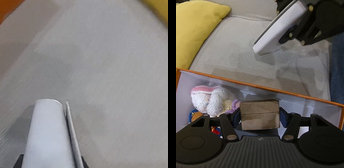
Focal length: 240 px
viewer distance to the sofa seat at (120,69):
11 in
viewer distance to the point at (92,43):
11 in
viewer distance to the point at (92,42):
11 in
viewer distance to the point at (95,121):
10 in
